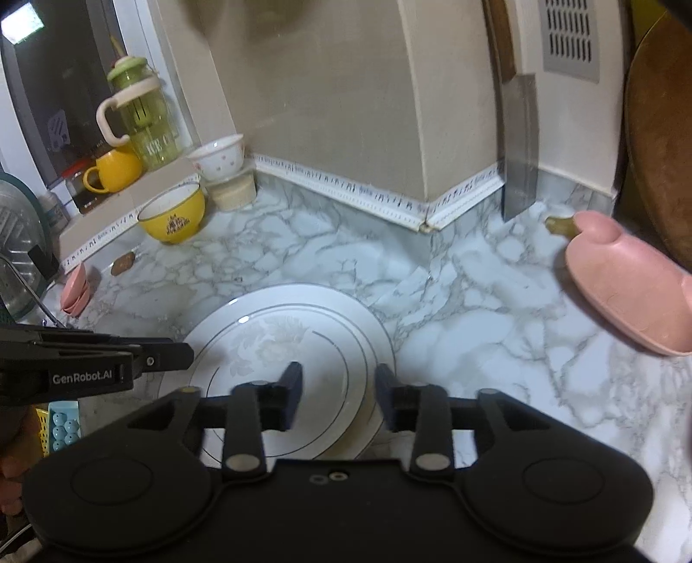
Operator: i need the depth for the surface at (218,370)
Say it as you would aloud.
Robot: twenty-eight centimetres
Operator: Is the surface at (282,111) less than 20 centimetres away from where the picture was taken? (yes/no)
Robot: no
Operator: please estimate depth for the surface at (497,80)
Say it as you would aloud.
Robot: twenty-eight centimetres
